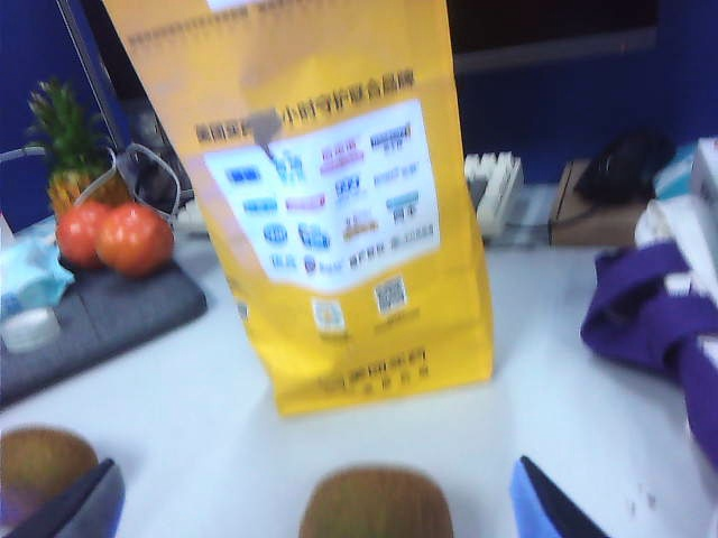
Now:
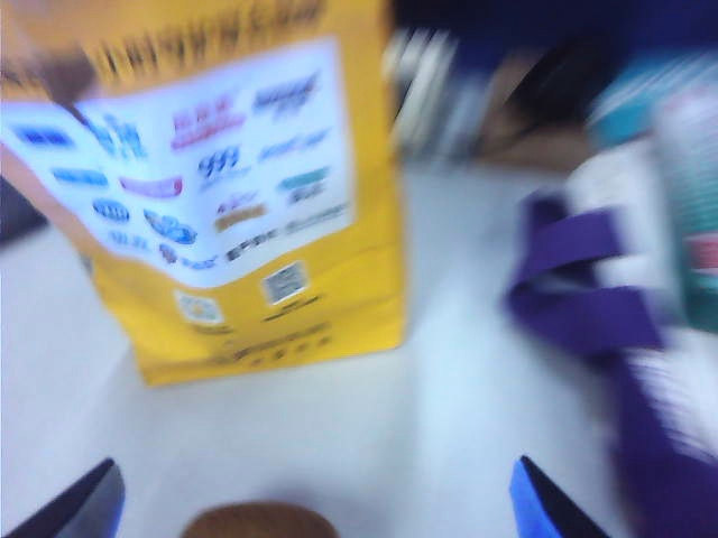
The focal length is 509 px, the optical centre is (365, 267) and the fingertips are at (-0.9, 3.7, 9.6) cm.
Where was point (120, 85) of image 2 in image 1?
[294, 130]
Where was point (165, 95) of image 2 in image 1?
[318, 137]
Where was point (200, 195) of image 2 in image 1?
[335, 208]
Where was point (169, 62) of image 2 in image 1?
[322, 115]
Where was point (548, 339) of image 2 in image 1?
[626, 358]
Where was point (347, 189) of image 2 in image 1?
[433, 212]
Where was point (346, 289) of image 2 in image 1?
[438, 310]
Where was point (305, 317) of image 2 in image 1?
[407, 336]
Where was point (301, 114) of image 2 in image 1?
[399, 152]
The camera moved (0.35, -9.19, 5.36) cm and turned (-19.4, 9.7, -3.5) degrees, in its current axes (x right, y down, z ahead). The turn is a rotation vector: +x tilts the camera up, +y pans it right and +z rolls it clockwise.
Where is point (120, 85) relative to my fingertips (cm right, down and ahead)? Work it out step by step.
In image 1: (294, 130)
Lens distortion: small
Corrected for the turn = (294, 130) rotated by (19.4, -9.7, 3.5) degrees = (198, -103)
Parallax in y = -103 - 85 = -188 px
Pixels from centre = -103 - 267 = -370 px
Depth = (focal length * move down - pixels from centre * move ahead) / parallax = (509 * (-9.19) - (-370) * 5.36) / (-188) = (-4677.71 - (-1983.2)) / (-188) = -2694.51 / (-188) = 14.3 cm
Right of the camera = (x - centre x) * depth / focal length = (120 - 365) * 14.3 / 509 = -6.9 cm
Down from the camera = (y - centre y) * depth / focal length = (85 - 267) * 14.3 / 509 = -5.1 cm
Offset = (right, down, depth) - fingertips = (-6.9, -5.1, 14.3) - (-0.9, 3.7, 9.6) = (-6.0, -8.8, 4.7) cm
Between the fingers? no
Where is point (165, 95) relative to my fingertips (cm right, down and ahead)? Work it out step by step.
In image 1: (318, 137)
Lens distortion: small
Corrected for the turn = (318, 137) rotated by (19.4, -9.7, 3.5) degrees = (228, -88)
Parallax in y = -88 - 95 = -183 px
Pixels from centre = -88 - 267 = -355 px
Depth = (focal length * move down - pixels from centre * move ahead) / parallax = (509 * (-9.19) - (-355) * 5.36) / (-183) = (-4677.71 - (-1902.8)) / (-183) = -2774.91 / (-183) = 15.2 cm
Right of the camera = (x - centre x) * depth / focal length = (165 - 365) * 15.2 / 509 = -6.0 cm
Down from the camera = (y - centre y) * depth / focal length = (95 - 267) * 15.2 / 509 = -5.1 cm
Offset = (right, down, depth) - fingertips = (-6.0, -5.1, 15.2) - (-0.9, 3.7, 9.6) = (-5.1, -8.8, 5.6) cm
Between the fingers? no
